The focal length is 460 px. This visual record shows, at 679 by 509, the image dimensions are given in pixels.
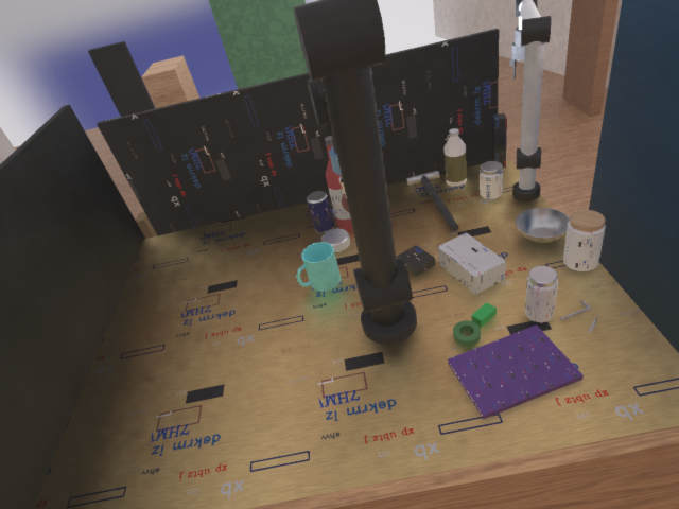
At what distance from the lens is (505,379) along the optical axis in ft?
3.117

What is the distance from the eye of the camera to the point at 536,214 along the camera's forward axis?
1319 millimetres

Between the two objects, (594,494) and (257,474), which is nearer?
(594,494)

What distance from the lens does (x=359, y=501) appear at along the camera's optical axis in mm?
585

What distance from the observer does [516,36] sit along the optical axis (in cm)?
161.7

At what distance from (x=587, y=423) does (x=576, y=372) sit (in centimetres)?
10.5

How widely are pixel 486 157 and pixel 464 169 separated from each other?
313mm

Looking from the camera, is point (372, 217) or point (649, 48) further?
point (649, 48)

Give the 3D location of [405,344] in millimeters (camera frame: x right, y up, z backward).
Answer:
(155, -210, -1087)

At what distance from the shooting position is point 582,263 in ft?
3.714

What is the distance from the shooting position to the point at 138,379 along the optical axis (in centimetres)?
116.8

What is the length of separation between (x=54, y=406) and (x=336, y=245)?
2.677 feet

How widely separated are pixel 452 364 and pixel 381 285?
0.228 metres

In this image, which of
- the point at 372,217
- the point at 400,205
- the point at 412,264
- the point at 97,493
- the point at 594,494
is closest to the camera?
the point at 594,494

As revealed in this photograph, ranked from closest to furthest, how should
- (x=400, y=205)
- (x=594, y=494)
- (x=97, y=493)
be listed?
(x=594, y=494) → (x=97, y=493) → (x=400, y=205)

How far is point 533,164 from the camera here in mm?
1348

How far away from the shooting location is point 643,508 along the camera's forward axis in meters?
0.675

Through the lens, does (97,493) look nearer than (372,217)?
No

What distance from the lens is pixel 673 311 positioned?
1.443 meters

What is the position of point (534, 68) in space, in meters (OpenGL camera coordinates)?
(0.504, 0.482, -1.201)

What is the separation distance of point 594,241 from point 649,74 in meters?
0.606

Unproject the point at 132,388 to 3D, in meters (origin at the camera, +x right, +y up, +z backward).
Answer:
(-0.513, -0.332, -1.147)

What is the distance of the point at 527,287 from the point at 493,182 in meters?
0.499
